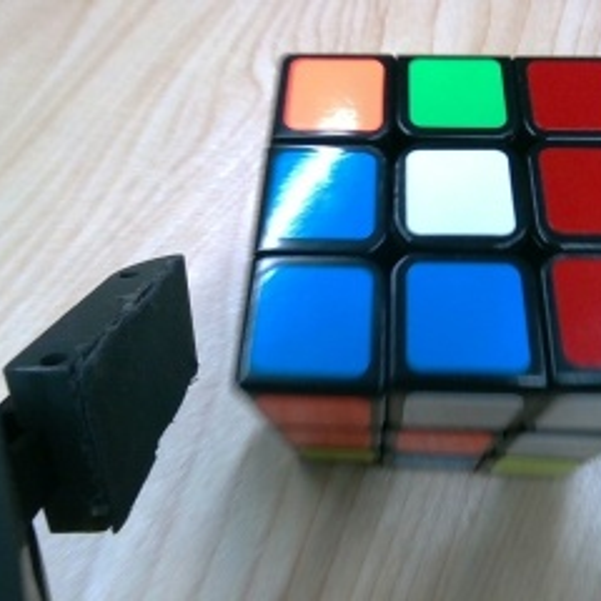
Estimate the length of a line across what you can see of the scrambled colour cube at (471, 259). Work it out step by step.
Actual span ≈ 7.5 cm
Edge pixels: (467, 468), (475, 55)
Apparent span = √((475 - 467)² + (468 - 55)²) = 413 px
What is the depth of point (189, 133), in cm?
15.6
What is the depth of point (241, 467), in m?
0.116
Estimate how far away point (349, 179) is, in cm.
7.9
